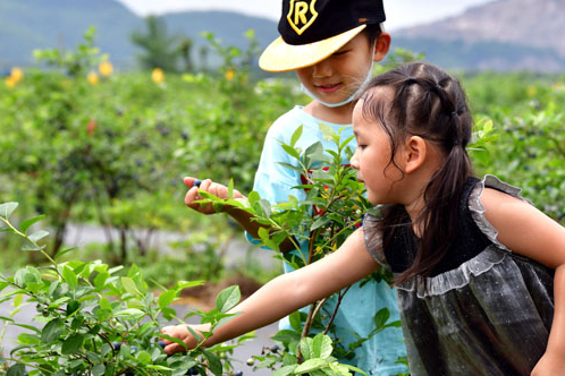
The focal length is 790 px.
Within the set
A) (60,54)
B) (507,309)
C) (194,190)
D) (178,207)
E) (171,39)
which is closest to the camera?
(507,309)

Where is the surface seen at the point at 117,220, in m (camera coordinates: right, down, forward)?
(-1.14, 0.23, 5.58)

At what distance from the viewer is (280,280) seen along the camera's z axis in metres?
1.55

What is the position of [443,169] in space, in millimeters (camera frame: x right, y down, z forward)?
(288, -34, 1405)

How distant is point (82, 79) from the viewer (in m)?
5.67

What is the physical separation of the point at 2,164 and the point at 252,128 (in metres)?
2.36

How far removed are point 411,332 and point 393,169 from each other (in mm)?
338

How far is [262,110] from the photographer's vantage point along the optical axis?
450cm

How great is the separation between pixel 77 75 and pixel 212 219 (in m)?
1.88

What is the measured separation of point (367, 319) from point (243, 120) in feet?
9.34

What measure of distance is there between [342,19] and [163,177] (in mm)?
4333

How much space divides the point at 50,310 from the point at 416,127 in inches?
28.6

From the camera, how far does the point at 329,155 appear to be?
69.0 inches

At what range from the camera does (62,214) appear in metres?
6.02

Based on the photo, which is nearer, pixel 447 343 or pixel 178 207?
pixel 447 343

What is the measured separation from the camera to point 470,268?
1.40 metres

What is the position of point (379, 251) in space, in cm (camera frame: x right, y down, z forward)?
(19, 12, 150)

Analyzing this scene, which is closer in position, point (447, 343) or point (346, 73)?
point (447, 343)

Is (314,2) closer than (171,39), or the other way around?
(314,2)

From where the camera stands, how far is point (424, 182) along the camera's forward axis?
1.42 meters

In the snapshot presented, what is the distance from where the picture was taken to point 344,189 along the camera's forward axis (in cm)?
162

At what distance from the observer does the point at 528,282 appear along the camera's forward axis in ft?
4.56

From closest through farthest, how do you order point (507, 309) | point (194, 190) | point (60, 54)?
point (507, 309), point (194, 190), point (60, 54)
